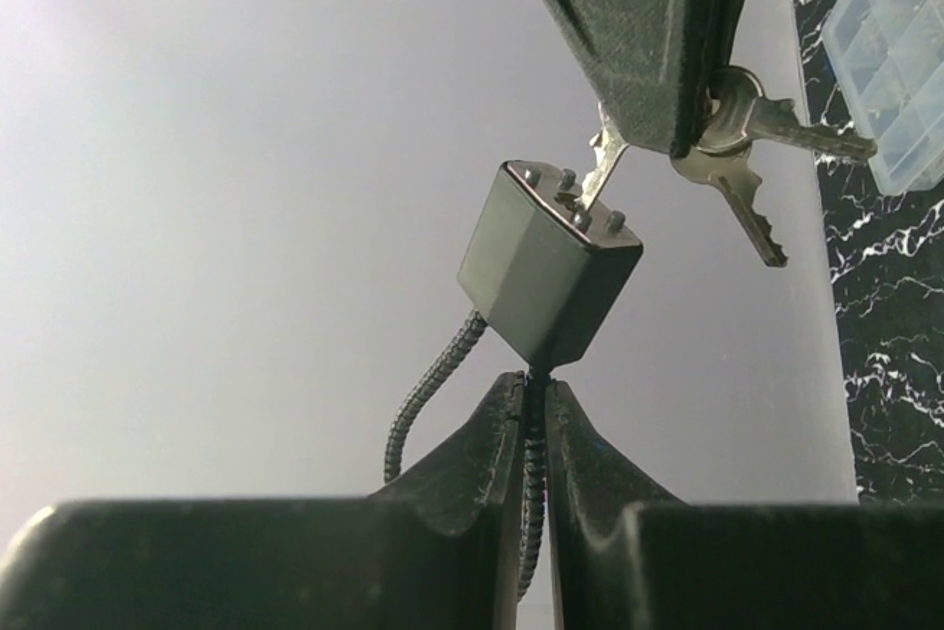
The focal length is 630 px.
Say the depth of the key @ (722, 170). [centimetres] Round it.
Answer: 11 centimetres
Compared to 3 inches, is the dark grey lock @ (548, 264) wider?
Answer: No
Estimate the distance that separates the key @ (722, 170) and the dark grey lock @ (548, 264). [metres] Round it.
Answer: 0.04 metres
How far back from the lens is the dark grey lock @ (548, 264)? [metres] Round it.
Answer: 0.12 metres
